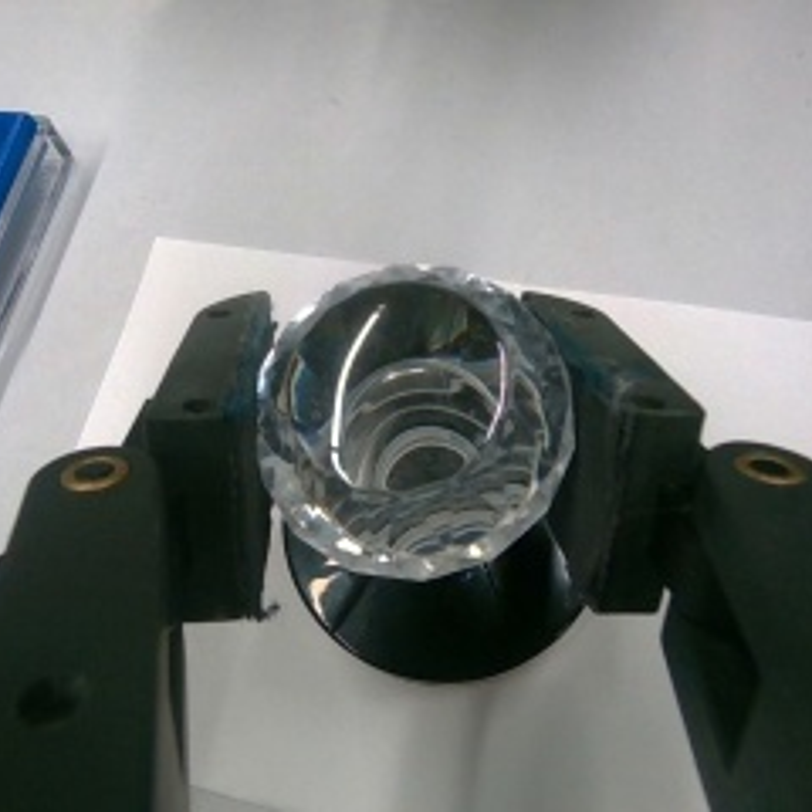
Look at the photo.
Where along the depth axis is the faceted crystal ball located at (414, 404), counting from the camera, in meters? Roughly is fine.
About 0.09 meters.
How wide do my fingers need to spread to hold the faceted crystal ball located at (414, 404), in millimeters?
About 36 millimeters.
